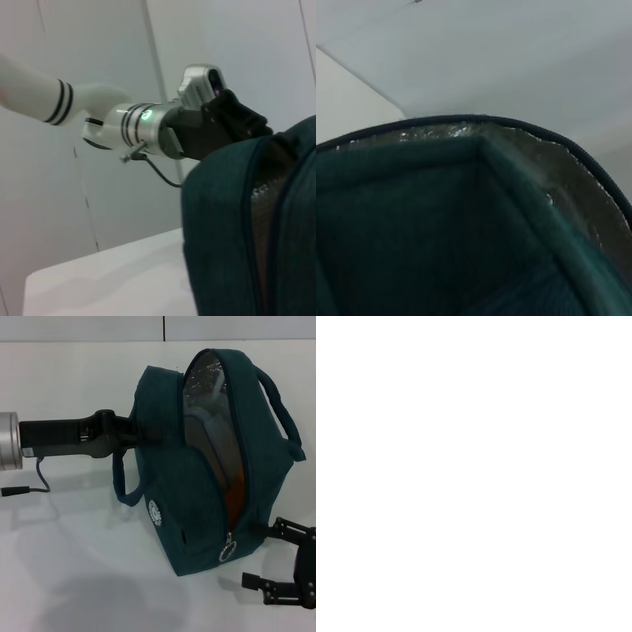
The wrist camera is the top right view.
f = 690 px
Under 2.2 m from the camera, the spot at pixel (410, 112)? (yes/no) Yes.
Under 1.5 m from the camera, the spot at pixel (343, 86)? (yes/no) Yes.
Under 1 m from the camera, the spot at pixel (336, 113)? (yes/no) Yes.
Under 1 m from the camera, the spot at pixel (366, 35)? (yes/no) Yes.
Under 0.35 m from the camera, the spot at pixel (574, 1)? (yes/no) No.
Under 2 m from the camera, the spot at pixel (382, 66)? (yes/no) Yes.
